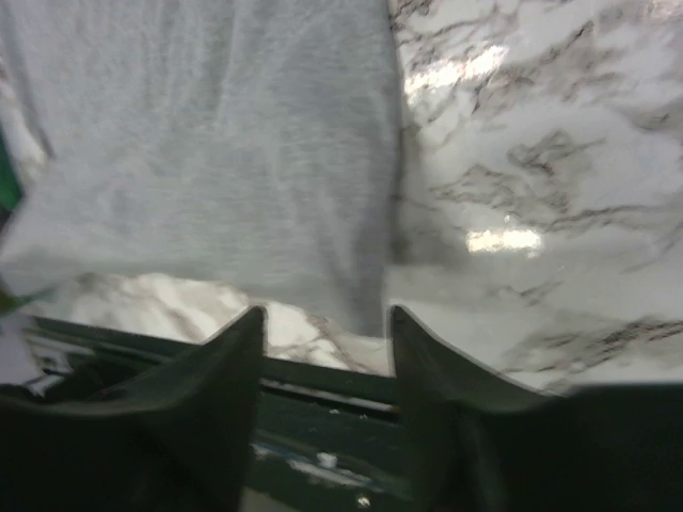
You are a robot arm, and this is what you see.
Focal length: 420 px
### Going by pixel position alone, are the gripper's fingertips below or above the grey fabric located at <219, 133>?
below

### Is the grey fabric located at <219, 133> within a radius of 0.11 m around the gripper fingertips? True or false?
false

